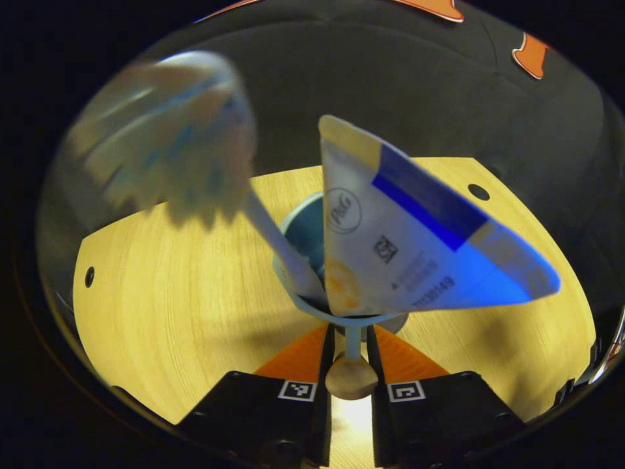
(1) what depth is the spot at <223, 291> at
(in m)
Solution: 0.29 m.
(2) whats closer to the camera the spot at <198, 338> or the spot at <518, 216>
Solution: The spot at <198, 338>.
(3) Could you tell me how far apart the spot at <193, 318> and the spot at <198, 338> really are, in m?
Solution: 0.04 m.
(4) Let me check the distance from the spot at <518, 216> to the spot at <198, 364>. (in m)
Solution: 0.70 m.
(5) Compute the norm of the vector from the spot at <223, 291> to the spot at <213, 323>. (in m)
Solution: 0.06 m.
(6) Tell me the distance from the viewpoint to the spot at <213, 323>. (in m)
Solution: 0.26 m.
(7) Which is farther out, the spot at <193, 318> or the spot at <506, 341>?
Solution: The spot at <193, 318>.
